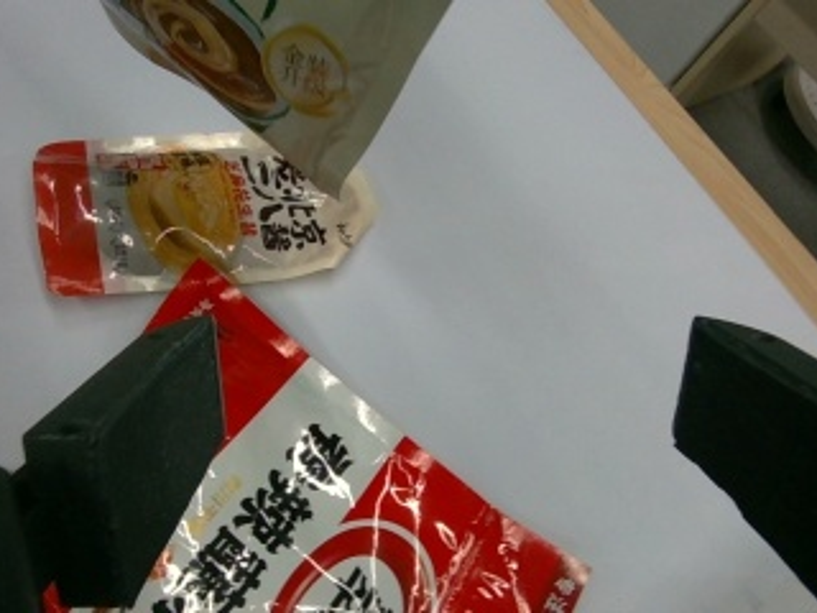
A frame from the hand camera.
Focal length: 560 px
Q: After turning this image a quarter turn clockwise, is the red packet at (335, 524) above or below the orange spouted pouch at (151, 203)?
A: below
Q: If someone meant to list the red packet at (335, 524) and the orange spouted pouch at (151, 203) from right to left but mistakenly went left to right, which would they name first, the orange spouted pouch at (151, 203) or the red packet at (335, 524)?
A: the orange spouted pouch
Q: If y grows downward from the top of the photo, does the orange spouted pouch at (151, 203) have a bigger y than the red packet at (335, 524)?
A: no
